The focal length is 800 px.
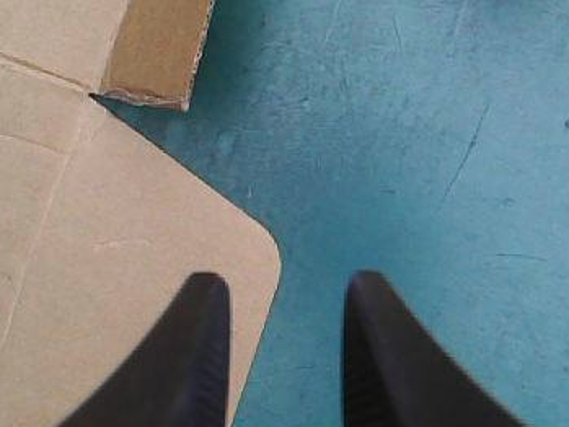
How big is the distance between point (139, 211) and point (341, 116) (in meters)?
0.090

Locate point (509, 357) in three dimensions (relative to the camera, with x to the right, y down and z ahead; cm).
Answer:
(8.6, 5.4, 32.0)

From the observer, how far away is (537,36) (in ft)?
1.020

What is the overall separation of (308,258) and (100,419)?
9.58 inches

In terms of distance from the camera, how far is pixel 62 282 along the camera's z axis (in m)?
0.333

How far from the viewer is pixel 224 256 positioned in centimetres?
32.7

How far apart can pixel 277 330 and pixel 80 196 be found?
96 mm

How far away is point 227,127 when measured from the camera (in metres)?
0.324

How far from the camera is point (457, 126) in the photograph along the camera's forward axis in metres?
0.316

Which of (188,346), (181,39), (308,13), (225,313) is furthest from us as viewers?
(308,13)

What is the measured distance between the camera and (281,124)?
32.2 centimetres

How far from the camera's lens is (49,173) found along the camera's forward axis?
1.085 ft

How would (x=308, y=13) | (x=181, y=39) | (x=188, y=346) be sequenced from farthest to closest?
(x=308, y=13)
(x=181, y=39)
(x=188, y=346)

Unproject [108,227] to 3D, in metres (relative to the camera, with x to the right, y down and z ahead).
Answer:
(-0.072, 0.005, 0.330)

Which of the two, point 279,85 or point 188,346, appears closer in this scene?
point 188,346

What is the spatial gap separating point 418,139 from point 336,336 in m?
0.084

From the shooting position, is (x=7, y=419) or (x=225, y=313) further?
(x=7, y=419)

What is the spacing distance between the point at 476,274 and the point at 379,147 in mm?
62

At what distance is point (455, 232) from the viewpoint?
318 millimetres

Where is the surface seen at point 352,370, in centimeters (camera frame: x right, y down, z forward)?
(0.9, 2.1, 11.1)

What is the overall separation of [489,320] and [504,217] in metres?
0.040

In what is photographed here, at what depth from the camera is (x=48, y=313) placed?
0.334 m

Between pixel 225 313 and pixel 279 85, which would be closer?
pixel 225 313
